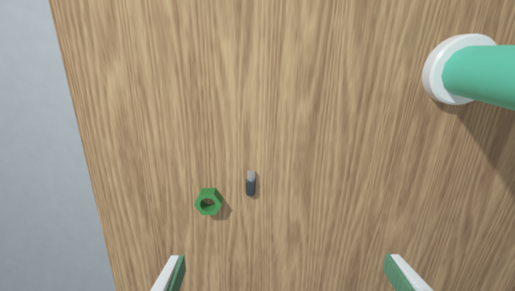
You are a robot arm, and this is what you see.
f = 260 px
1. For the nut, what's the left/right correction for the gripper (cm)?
9.4 to the left
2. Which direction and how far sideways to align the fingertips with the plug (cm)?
2.2 to the left
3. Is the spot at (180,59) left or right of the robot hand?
left
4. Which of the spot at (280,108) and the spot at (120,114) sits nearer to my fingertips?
spot at (280,108)
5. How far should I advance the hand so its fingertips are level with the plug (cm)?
26.5
